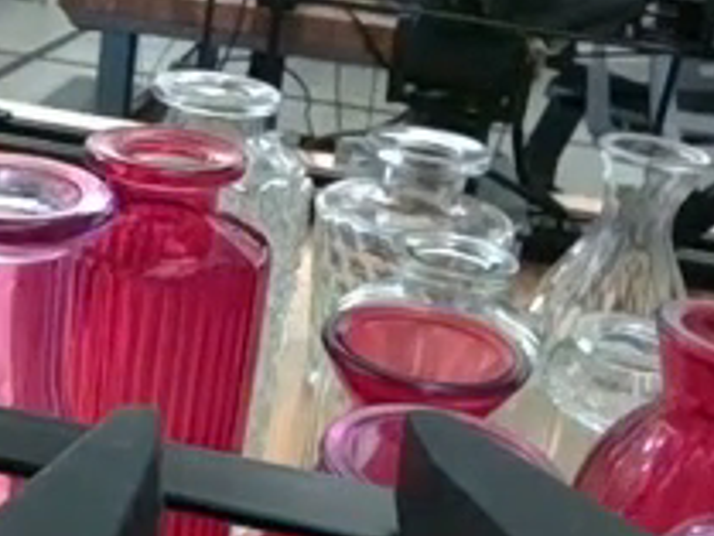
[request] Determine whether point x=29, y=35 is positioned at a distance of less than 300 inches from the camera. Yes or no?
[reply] Yes.
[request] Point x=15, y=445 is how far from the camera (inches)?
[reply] 4.5 inches.
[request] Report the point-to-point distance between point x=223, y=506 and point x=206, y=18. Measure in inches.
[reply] Looks like 71.8 inches.
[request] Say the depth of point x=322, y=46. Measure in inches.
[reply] About 73.3 inches.
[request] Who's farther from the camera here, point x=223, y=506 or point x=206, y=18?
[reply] Point x=206, y=18 is farther.
